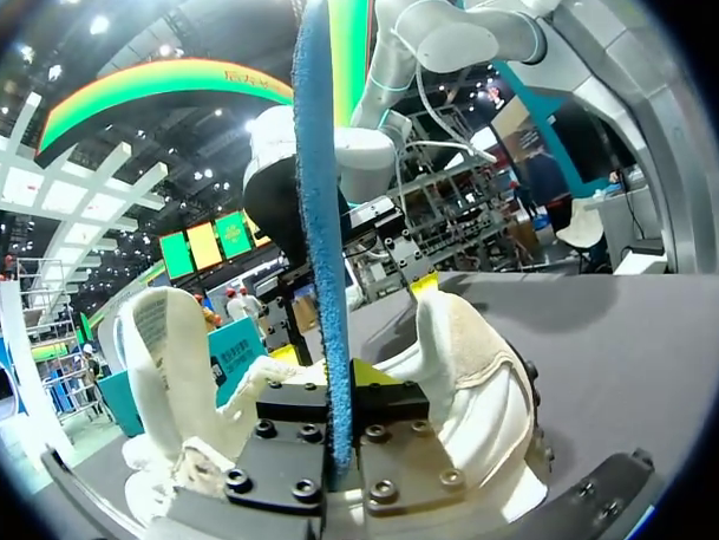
Operator: Give me the range from the camera to the point at (550, 246). In meters, please. Format: JSON
Robot: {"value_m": 2.70}
Operator: From the camera, how far is the point at (170, 136), in meters? Format: JSON
Robot: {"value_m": 3.70}
Operator: I need to know which of the point at (492, 132) and the point at (424, 122) is farther from the camera. Format: JSON
Robot: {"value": "point at (492, 132)"}
Operator: the depth at the point at (509, 261), in meters? Format: JSON
Robot: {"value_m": 2.56}
Operator: Quick one: the point at (236, 155) or the point at (282, 93), which is farther out from the camera? Format: JSON
Robot: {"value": "point at (236, 155)"}
